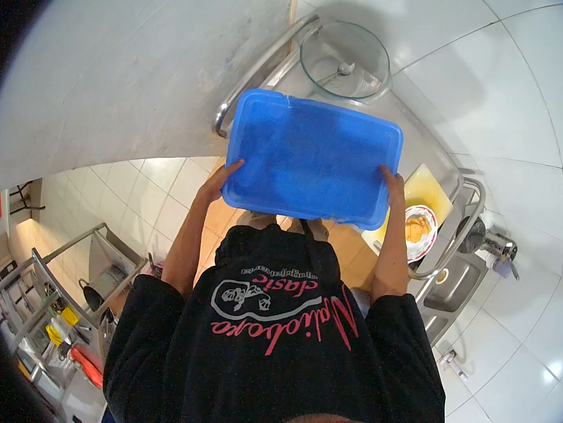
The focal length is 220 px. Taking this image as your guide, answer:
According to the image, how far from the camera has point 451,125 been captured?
0.525 metres

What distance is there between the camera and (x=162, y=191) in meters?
1.308

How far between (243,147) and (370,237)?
47.5 cm

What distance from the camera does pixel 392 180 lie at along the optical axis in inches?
19.70

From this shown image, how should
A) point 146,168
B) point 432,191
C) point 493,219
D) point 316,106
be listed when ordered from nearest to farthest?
1. point 316,106
2. point 432,191
3. point 493,219
4. point 146,168

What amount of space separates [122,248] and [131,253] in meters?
0.087

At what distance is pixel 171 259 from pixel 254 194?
0.286 m

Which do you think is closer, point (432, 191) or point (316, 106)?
point (316, 106)

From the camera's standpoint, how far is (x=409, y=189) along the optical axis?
0.621m

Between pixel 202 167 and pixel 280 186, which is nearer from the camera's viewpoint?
pixel 280 186

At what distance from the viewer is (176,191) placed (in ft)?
4.267

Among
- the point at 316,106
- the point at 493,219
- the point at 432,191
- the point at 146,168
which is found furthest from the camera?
the point at 146,168

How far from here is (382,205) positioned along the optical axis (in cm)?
58.2

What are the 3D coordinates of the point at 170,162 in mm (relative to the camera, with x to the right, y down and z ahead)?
(-726, -310, 1244)

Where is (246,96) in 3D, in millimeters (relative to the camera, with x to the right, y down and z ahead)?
(-97, -296, 502)

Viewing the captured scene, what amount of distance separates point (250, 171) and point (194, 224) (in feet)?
0.687

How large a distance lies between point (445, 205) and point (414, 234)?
0.624ft

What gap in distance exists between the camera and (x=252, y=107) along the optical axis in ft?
1.695

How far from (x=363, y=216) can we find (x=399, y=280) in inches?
10.80

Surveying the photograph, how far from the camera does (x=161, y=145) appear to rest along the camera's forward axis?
20.87 inches

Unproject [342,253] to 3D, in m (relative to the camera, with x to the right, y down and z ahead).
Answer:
(0.393, 0.276, 1.356)

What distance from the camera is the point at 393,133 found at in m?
0.533

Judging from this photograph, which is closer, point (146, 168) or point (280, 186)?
point (280, 186)
